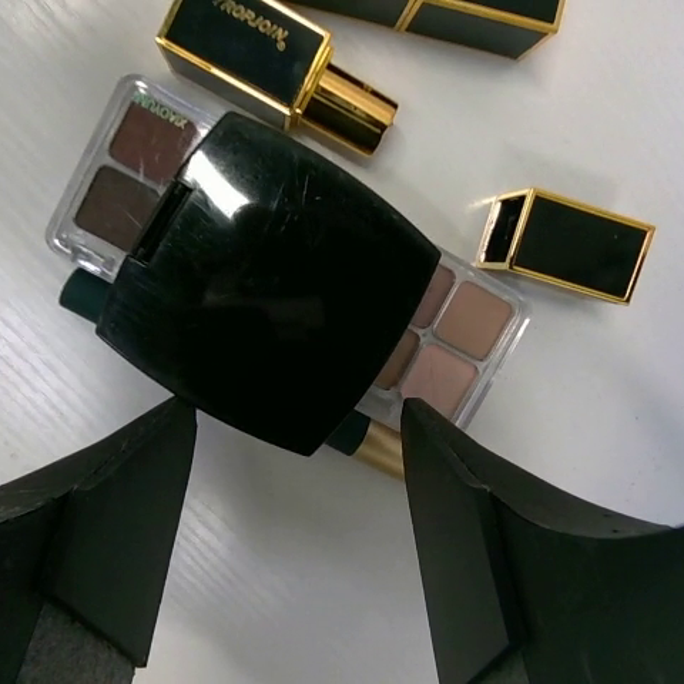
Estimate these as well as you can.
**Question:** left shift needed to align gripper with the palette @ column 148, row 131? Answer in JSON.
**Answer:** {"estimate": true}

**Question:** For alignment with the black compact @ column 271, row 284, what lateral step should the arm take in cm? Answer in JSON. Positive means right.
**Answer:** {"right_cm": -0.5}

